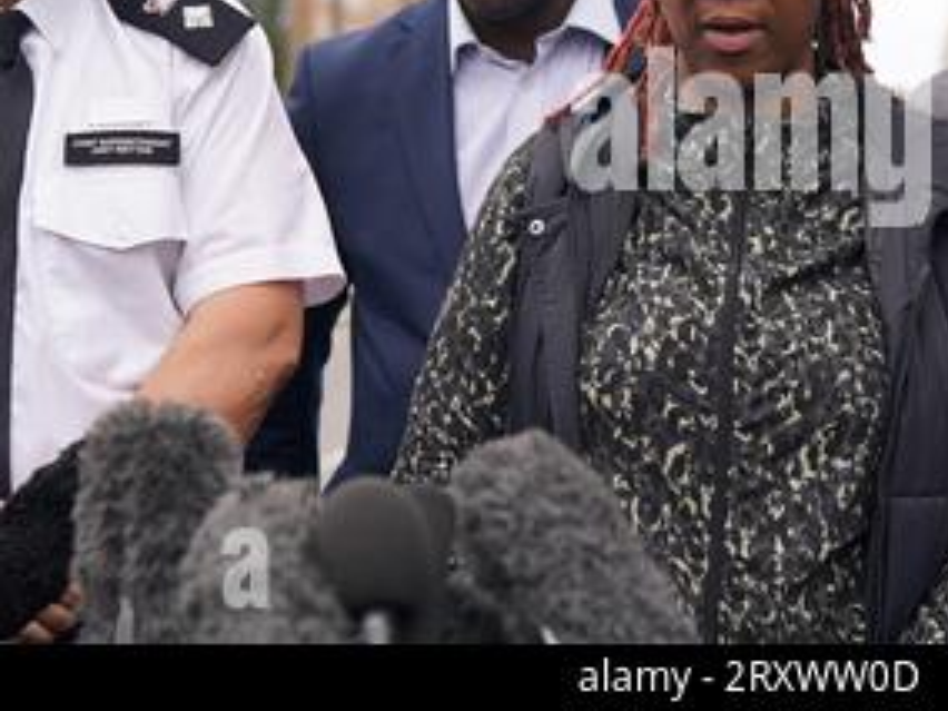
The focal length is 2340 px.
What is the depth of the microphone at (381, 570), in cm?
182.9
